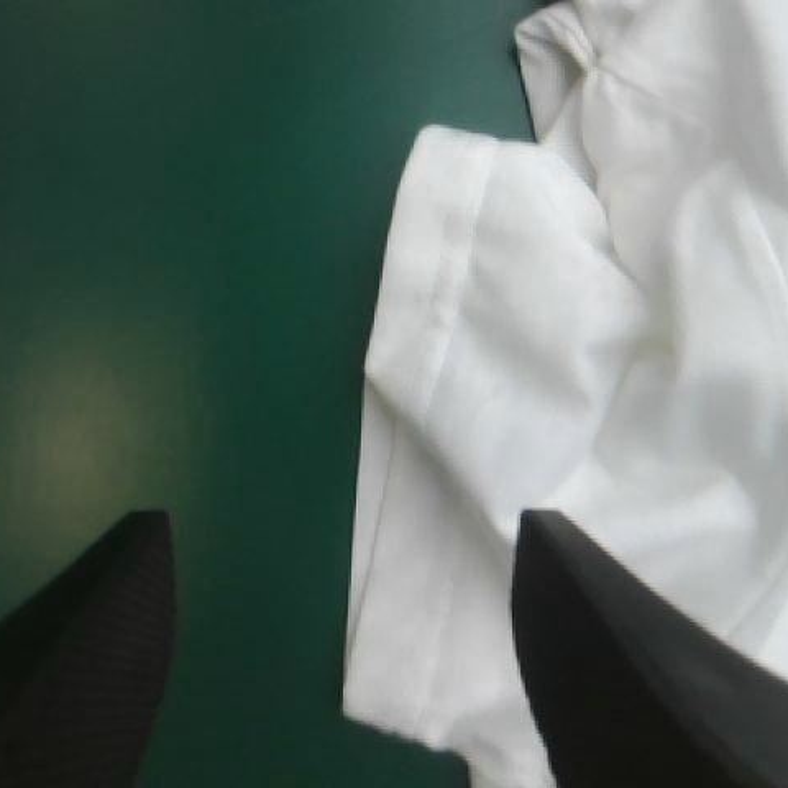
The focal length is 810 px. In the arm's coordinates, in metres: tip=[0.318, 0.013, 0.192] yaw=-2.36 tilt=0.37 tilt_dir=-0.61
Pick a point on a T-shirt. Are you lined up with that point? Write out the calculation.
T-shirt: at (708, 330)
Spot straight below the gripper: (373, 460)
Error right in the image: about 0.087 m
Error up in the image: about 0.035 m
Image right, in the arm's axes = (cos(yaw), sin(yaw)) = (cos(-2.36), sin(-2.36)) = (-0.710, -0.704)
Image up, in the arm's axes = (-sin(yaw), cos(yaw)) = (0.704, -0.710)
Move = error right * image right + error up * image up = 0.087 * (-0.710, -0.704) + 0.035 * (0.704, -0.710) = (-0.037, -0.086) m
Goal = tip + move = (0.318, 0.013) + (-0.037, -0.086) = (0.281, -0.073) m
Length of the move = sqrt((-0.037)^2 + (-0.086)^2) = 0.094 m
Lined up (within 0.02 m)? 0.094 >= 0.02, so no
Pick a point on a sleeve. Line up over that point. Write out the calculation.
Sleeve: at (439, 412)
Spot straight below the gripper: (373, 460)
Error right in the image: about 0.019 m
Error up in the image: about 0.014 m
Image right, in the arm's axes = (cos(yaw), sin(yaw)) = (cos(-2.36), sin(-2.36)) = (-0.710, -0.704)
Image up, in the arm's axes = (-sin(yaw), cos(yaw)) = (0.704, -0.710)
Move = error right * image right + error up * image up = 0.019 * (-0.710, -0.704) + 0.014 * (0.704, -0.710) = (-0.004, -0.023) m
Goal = tip + move = (0.318, 0.013) + (-0.004, -0.023) = (0.314, -0.010) m
Length of the move = sqrt((-0.004)^2 + (-0.023)^2) = 0.023 m
Lined up already (within 0.02 m)? 0.023 >= 0.02, so no
